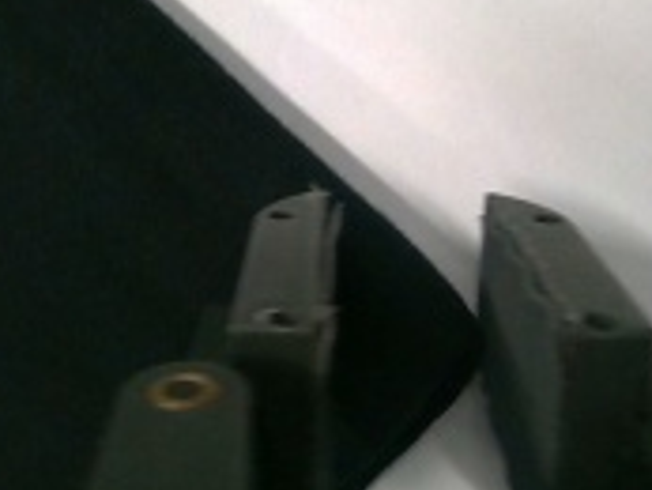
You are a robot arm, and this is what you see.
Q: point column 307, row 156 further than 0.086 m from cam
Return JSON.
A: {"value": true}
Q: Could you check which is nearer to the camera, point column 254, row 288 or point column 374, row 461? Return JSON.
A: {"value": "point column 254, row 288"}
Q: how far away is point column 374, row 461 from point column 254, row 288
Use metres. Return JSON.
A: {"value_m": 0.042}
Q: I'd like the distance from the camera to point column 548, row 201. Use metres. Return JSON.
A: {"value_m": 0.116}
Q: Work out how far point column 133, row 171 is from the camera's viewpoint. Use metres. Return JSON.
A: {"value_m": 0.134}
Q: In three-dimensional space, how far apart are point column 307, row 156 and point column 548, row 201? Use metres. Return JSON.
A: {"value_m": 0.036}
